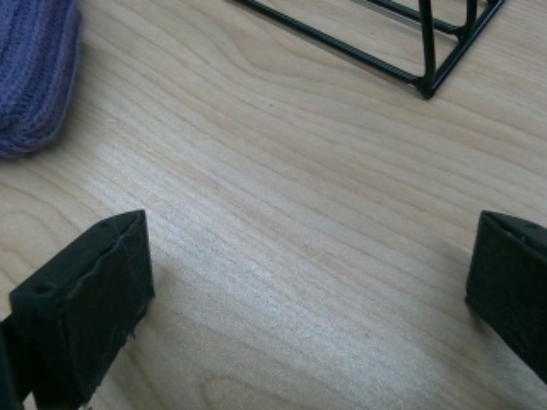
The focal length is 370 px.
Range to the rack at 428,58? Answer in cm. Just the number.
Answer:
12.2
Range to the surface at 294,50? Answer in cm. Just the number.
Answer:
14.2
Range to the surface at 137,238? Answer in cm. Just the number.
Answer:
8.0
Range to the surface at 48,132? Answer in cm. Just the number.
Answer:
11.6
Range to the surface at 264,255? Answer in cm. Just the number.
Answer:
10.3
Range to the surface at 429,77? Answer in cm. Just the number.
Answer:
12.6
